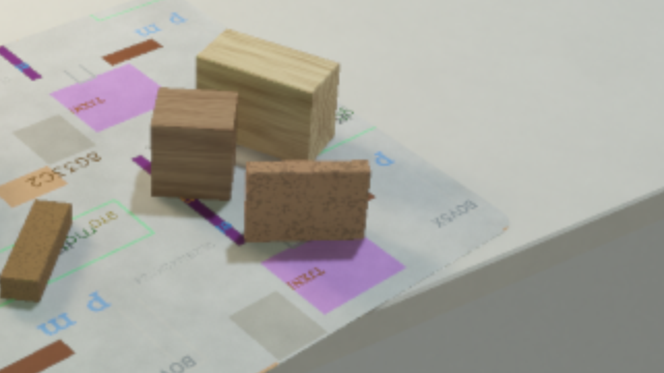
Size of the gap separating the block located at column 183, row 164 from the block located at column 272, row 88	1.6 centimeters
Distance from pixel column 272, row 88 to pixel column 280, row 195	8.8 centimeters
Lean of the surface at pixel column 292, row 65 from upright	90 degrees
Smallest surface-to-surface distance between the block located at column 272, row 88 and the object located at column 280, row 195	6.0 centimeters
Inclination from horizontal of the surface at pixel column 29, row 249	0 degrees
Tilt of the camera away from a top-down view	53 degrees
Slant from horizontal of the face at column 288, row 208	90 degrees
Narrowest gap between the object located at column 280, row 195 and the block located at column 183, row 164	2.9 centimeters
